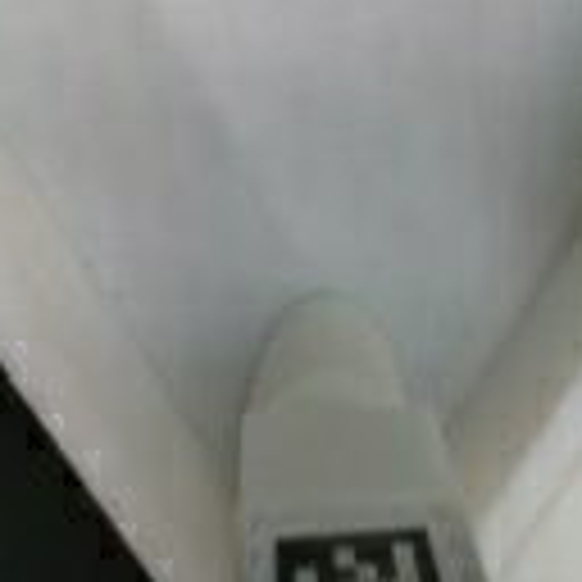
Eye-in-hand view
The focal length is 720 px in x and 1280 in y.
What is the depth value of pixel (265, 102)? Report lengths in inches. Number only.
5.4
dist pixel (284, 161) to pixel (234, 79)? Report lengths in inches. Number only.
0.5
How far away does pixel (38, 297) sit from the point where this was shot? Report lengths in inches. Number only.
4.8
distance camera pixel (234, 79)
Report lengths in inches. Number only.
5.4
What's the range from the camera to pixel (184, 165)? Report lengths in inches. Number only.
5.5
